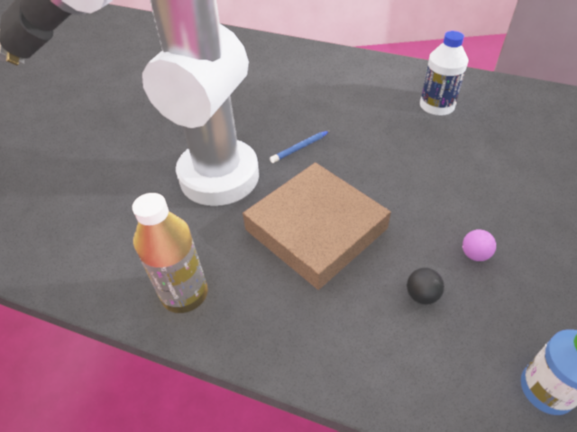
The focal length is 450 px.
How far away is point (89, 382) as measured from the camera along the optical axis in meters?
1.45

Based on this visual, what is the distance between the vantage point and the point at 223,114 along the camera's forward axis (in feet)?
1.89

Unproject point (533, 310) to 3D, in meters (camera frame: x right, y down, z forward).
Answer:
(0.291, 0.113, 0.522)

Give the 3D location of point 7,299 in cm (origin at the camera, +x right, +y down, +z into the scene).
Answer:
(-34.0, 10.1, 56.7)

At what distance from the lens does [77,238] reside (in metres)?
0.62

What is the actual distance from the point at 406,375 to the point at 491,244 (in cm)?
19.7

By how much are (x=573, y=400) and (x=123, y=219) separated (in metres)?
0.58

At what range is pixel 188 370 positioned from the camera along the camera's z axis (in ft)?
1.66

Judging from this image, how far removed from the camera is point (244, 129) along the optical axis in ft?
2.52

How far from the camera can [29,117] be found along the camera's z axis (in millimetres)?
811

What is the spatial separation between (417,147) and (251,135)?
27.4 cm

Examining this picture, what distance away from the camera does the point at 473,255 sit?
55.2cm

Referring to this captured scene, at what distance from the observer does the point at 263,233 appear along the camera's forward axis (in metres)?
0.58

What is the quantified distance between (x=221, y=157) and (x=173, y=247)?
7.70 inches

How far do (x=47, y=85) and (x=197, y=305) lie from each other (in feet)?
1.95

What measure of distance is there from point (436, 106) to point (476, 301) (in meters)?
0.37

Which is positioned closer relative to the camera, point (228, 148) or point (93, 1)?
point (93, 1)

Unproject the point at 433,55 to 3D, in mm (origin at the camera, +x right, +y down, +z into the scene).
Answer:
(237, -263, 726)

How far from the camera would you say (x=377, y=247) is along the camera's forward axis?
1.944 ft
